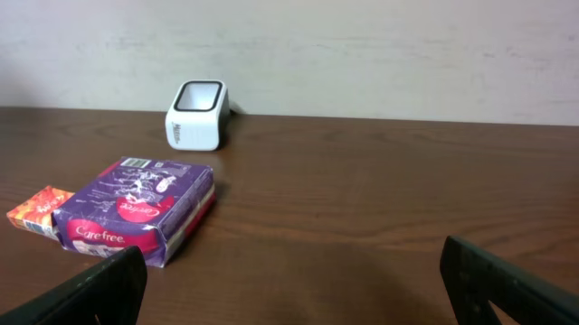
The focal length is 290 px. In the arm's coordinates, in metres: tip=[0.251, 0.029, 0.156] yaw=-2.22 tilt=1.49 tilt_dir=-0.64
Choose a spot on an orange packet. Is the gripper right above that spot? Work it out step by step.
Orange packet: pixel (39, 209)
Where the gripper would land: below the picture
Offset right in the picture ≈ -0.272 m
Offset up in the picture ≈ 0.180 m
Picture right, in the arm's axes = (cos(yaw), sin(yaw)) = (cos(-2.22), sin(-2.22)) = (-0.605, -0.797)
Picture up, in the arm's axes = (-sin(yaw), cos(yaw)) = (0.797, -0.605)
Move = offset right * picture right + offset up * picture up = -0.272 * (-0.605, -0.797) + 0.180 * (0.797, -0.605) = (0.308, 0.108) m
Target = tip + move = (0.251, 0.029) + (0.308, 0.108) = (0.559, 0.137) m
Distance to move = sqrt(0.308^2 + 0.108^2) = 0.326 m
Lined up (within 0.02 m)? 0.326 >= 0.02, so no
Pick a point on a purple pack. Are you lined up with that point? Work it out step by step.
Purple pack: pixel (137, 212)
Where the gripper would land: below the picture
Offset right in the picture ≈ -0.144 m
Offset up in the picture ≈ 0.149 m
Picture right, in the arm's axes = (cos(yaw), sin(yaw)) = (cos(-2.22), sin(-2.22)) = (-0.605, -0.797)
Picture up, in the arm's axes = (-sin(yaw), cos(yaw)) = (0.797, -0.605)
Move = offset right * picture right + offset up * picture up = -0.144 * (-0.605, -0.797) + 0.149 * (0.797, -0.605) = (0.206, 0.025) m
Target = tip + move = (0.251, 0.029) + (0.206, 0.025) = (0.457, 0.054) m
Distance to move = sqrt(0.206^2 + 0.025^2) = 0.208 m
Lined up (within 0.02 m)? 0.208 >= 0.02, so no
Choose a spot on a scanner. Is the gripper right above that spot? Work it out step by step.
Scanner: pixel (197, 116)
Where the gripper would land: below the picture
Offset right in the picture ≈ -0.146 m
Offset up in the picture ≈ 0.370 m
Picture right, in the arm's axes = (cos(yaw), sin(yaw)) = (cos(-2.22), sin(-2.22)) = (-0.605, -0.797)
Picture up, in the arm's axes = (-sin(yaw), cos(yaw)) = (0.797, -0.605)
Move = offset right * picture right + offset up * picture up = -0.146 * (-0.605, -0.797) + 0.370 * (0.797, -0.605) = (0.383, -0.107) m
Target = tip + move = (0.251, 0.029) + (0.383, -0.107) = (0.634, -0.078) m
Distance to move = sqrt(0.383^2 + (-0.107)^2) = 0.398 m
Lined up (within 0.02 m)? 0.398 >= 0.02, so no
